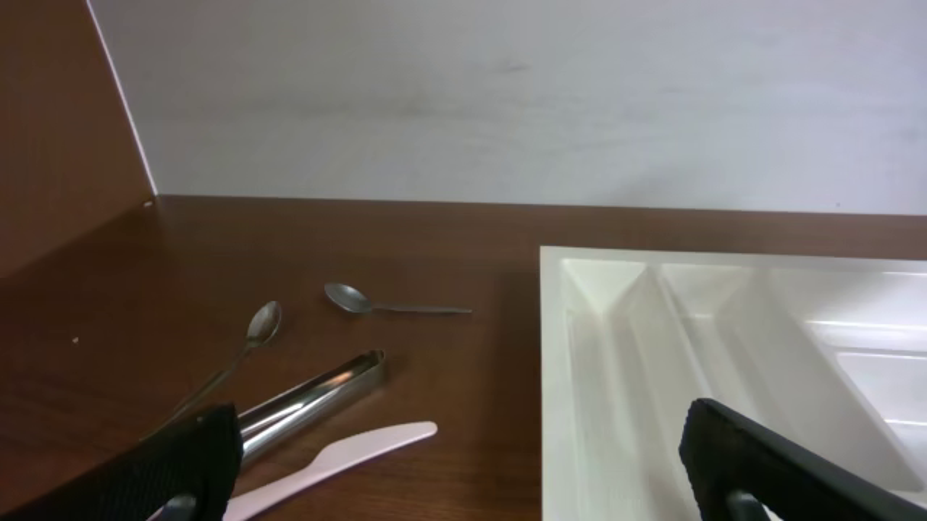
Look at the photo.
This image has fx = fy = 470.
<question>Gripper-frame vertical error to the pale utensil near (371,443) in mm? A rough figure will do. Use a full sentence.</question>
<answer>For the arm to point straight at the pale utensil near (371,443), its up/down shift in the gripper's own frame is 161 mm down.</answer>
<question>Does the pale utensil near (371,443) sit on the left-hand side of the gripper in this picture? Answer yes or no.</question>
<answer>Yes</answer>
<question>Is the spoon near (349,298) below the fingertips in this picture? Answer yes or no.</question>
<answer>No.</answer>
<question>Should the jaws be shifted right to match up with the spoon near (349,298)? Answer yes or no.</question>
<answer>No</answer>
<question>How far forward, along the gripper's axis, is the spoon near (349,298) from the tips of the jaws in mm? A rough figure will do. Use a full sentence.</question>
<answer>Along the tool axis, the spoon near (349,298) sits beyond the tool tip by 293 mm.</answer>
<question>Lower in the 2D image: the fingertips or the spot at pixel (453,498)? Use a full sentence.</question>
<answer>The spot at pixel (453,498) is lower in the 2D image.</answer>
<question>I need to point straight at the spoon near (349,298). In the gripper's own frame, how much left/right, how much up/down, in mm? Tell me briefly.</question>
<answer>It's 103 mm left and 143 mm down.</answer>
